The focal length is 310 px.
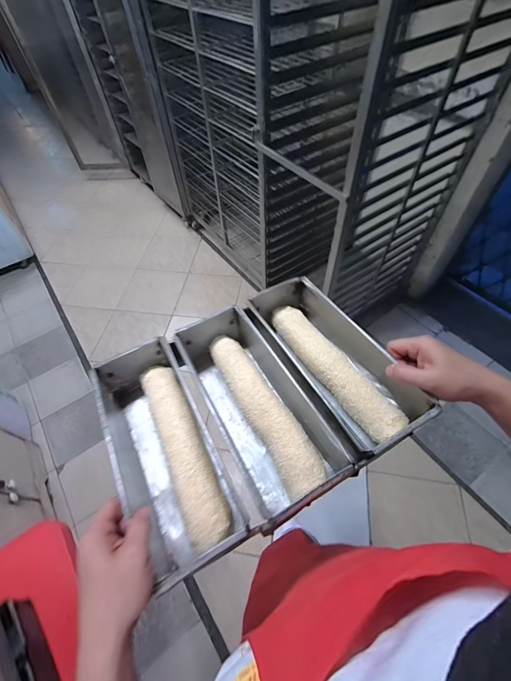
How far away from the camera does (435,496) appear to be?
1.375 m

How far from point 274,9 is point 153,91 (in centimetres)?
103.7

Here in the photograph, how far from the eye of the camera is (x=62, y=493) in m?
1.471

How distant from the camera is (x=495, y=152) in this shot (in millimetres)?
1313

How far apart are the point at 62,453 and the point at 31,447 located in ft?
0.455

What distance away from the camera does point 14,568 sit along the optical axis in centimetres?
83.0

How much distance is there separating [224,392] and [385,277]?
171.5 centimetres

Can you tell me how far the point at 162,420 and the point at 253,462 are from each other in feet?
0.508

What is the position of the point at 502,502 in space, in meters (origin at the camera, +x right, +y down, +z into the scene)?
(1.101, 0.723, 1.365)

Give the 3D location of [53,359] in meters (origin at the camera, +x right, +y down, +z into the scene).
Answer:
(-1.240, 0.116, 1.887)

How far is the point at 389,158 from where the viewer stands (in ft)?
5.291

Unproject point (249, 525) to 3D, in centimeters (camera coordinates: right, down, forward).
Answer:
(-0.7, 20.3, 33.6)

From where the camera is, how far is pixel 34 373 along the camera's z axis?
182.0 centimetres

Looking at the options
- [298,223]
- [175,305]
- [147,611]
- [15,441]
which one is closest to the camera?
[147,611]

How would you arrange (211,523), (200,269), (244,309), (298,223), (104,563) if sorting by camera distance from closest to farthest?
1. (104,563)
2. (211,523)
3. (244,309)
4. (298,223)
5. (200,269)

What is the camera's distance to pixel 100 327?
2.031m

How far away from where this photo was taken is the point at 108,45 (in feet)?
6.700

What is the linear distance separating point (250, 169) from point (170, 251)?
3.307 feet

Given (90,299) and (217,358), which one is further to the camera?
(90,299)

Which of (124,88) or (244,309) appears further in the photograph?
(124,88)

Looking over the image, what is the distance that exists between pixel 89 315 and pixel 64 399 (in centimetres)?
59.5

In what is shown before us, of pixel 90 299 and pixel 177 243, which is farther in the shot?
pixel 177 243

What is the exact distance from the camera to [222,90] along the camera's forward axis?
5.118 feet
